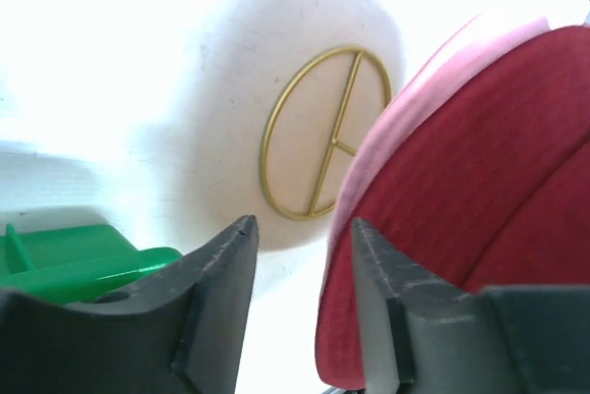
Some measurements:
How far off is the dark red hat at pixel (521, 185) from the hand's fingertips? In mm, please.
roughly 89mm

